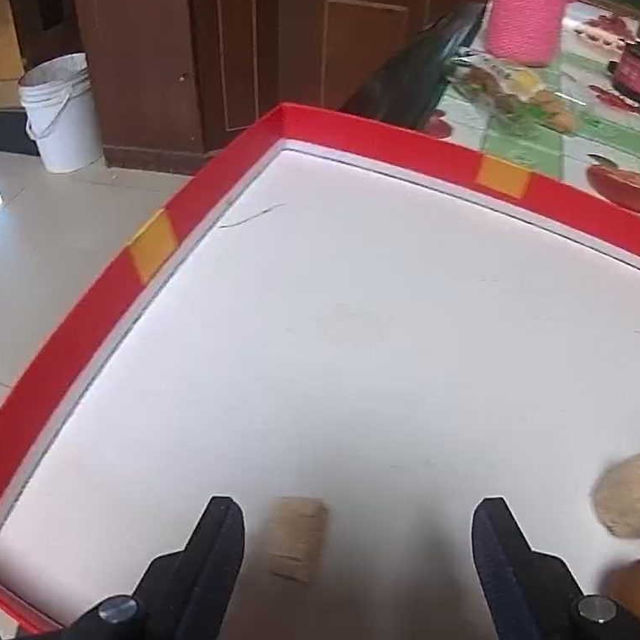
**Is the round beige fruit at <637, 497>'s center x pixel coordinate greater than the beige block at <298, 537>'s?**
yes

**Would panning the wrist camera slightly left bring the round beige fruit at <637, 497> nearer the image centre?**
no

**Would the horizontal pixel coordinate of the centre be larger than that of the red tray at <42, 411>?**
yes

